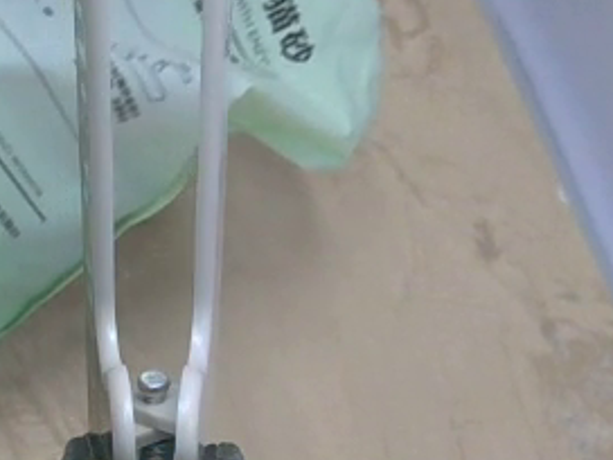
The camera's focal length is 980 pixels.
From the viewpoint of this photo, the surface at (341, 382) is 448 millimetres away.
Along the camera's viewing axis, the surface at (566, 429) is 515 millimetres out.
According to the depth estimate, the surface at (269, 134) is 357 millimetres from the camera.
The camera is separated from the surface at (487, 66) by 567 millimetres.
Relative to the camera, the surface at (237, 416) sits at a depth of 413 millimetres.
